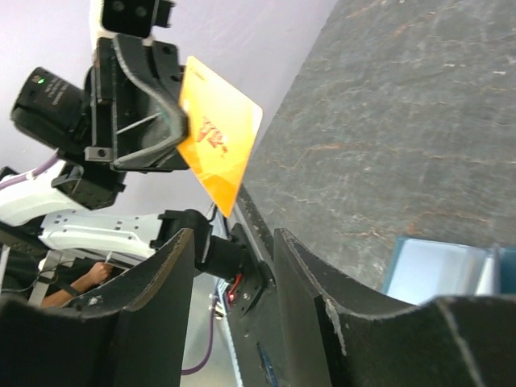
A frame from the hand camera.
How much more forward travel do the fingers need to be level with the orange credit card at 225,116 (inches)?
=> Approx. 2.0 in.
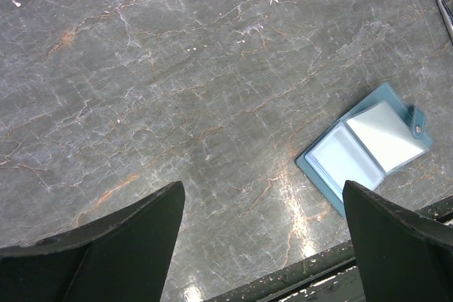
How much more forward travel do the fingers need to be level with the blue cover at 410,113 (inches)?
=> Approx. 7.1 in.
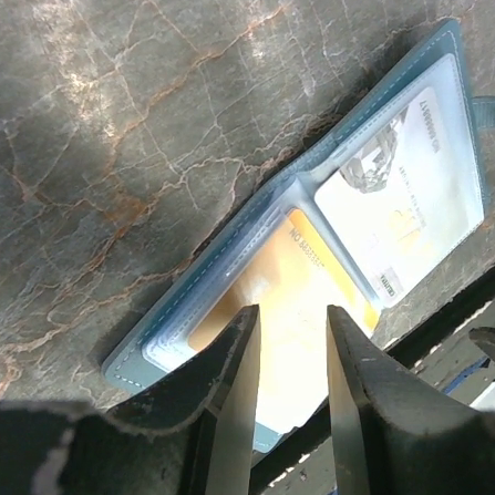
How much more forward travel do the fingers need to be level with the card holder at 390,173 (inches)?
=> Approx. 1.9 in.
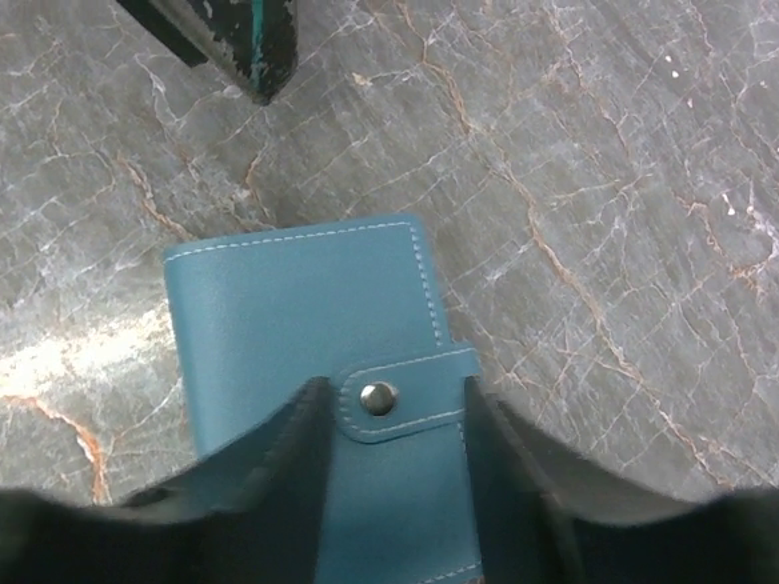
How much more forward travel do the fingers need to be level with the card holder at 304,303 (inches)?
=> Approx. 0.8 in.
